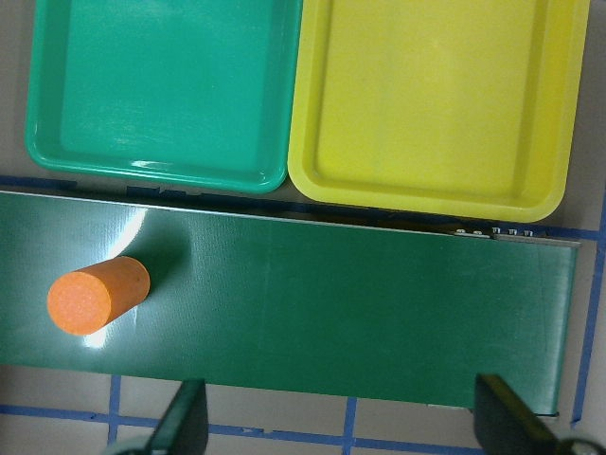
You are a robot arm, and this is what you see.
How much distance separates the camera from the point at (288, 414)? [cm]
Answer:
Depth: 45.6 cm.
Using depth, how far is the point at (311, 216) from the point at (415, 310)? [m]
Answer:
Best guess: 0.135 m.
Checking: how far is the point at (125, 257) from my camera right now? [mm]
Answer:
Somewhere near 374 mm.
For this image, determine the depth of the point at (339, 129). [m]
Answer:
0.436 m, roughly.
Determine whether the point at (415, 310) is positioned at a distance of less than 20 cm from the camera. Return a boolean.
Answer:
False
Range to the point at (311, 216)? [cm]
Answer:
It's 44.2 cm away.
